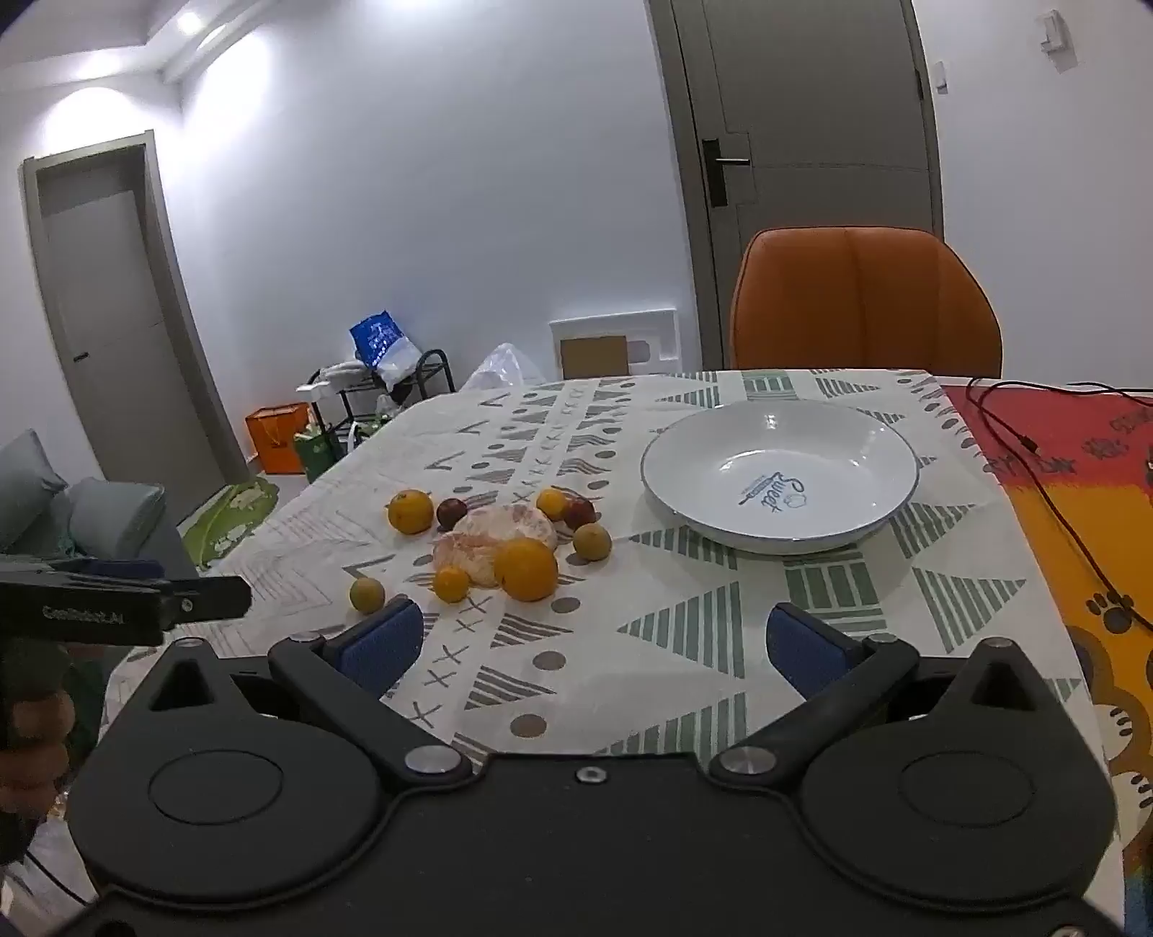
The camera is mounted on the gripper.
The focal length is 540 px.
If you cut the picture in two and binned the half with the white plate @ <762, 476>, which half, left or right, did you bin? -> Right.
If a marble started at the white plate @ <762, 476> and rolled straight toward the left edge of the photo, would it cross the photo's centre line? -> Yes.
